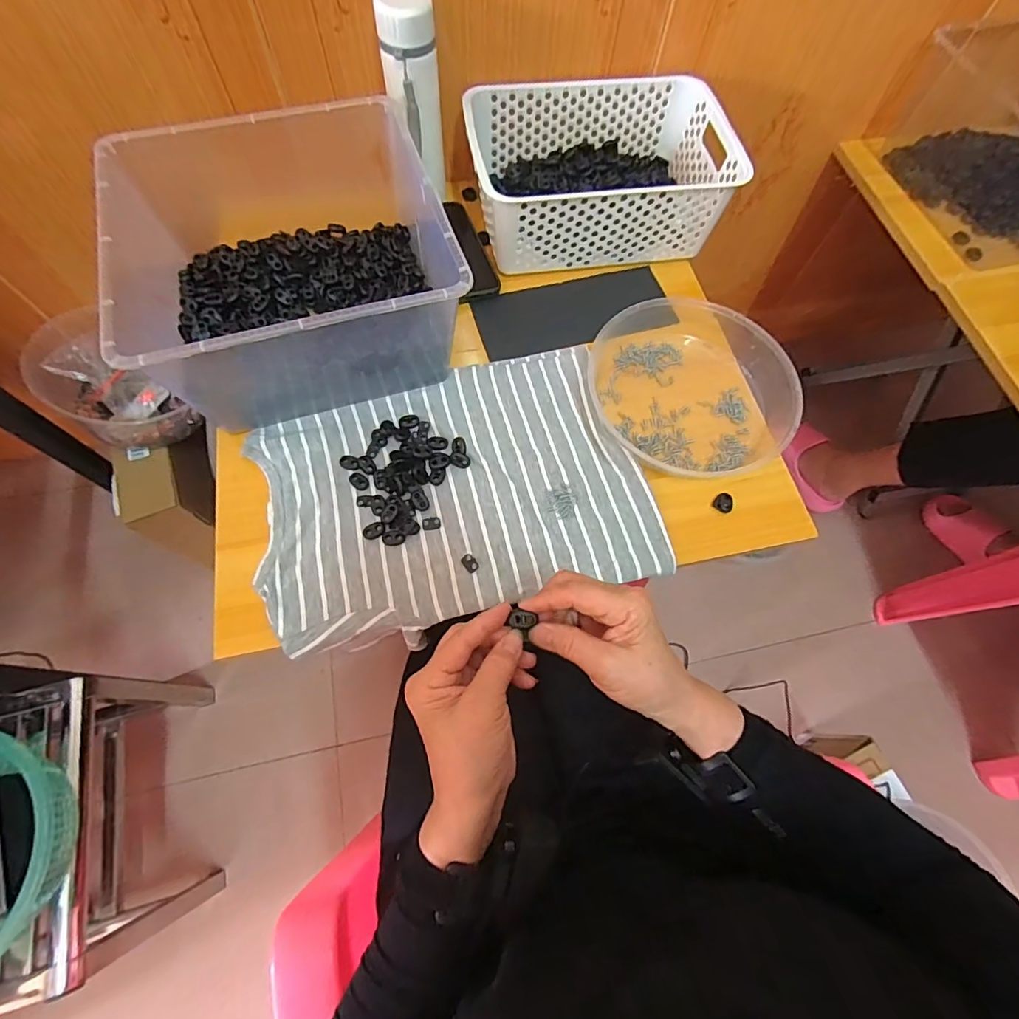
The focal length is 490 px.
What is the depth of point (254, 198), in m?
0.454
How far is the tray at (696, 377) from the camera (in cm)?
55.3
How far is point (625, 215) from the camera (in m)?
0.565
